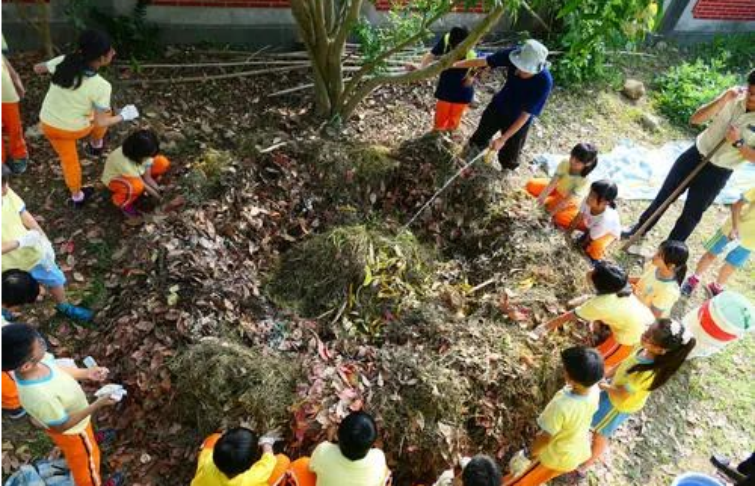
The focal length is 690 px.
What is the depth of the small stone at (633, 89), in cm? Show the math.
Edges: (620, 89), (645, 89)
True span ≈ 32.9 cm
Span in the image = 645 - 620 = 25 px
Distance from the camera = focal length * true span / span in the image = 690 * 32.9 / 25 = 908.0 cm
